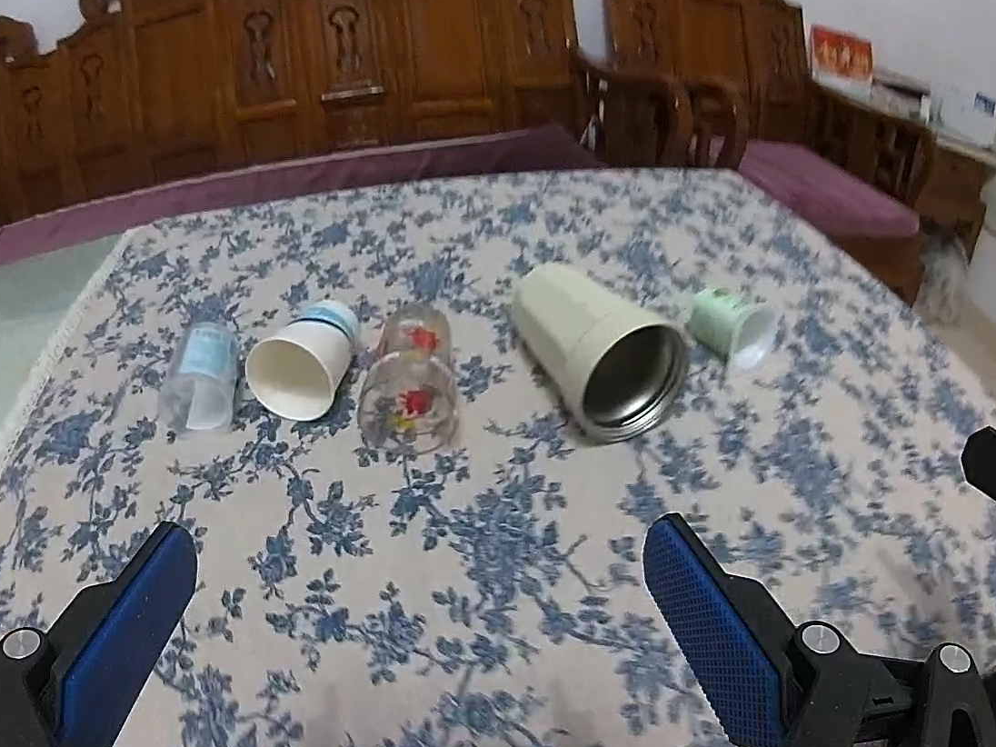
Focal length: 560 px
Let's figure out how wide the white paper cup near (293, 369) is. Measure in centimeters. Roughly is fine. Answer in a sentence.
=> Measured across, the white paper cup near (293, 369) comes to 6 cm.
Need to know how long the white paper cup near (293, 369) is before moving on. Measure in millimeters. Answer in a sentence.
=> The length of the white paper cup near (293, 369) is about 96 mm.
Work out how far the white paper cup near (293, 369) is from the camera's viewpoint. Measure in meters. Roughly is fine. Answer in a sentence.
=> From the viewpoint of this photo, the white paper cup near (293, 369) is 0.40 m away.
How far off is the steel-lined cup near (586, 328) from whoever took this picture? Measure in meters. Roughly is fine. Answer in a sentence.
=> The steel-lined cup near (586, 328) is at a depth of 0.35 m.
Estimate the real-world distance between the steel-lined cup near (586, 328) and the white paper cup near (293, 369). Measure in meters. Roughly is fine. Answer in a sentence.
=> distance from the steel-lined cup near (586, 328) to the white paper cup near (293, 369) is roughly 0.21 m
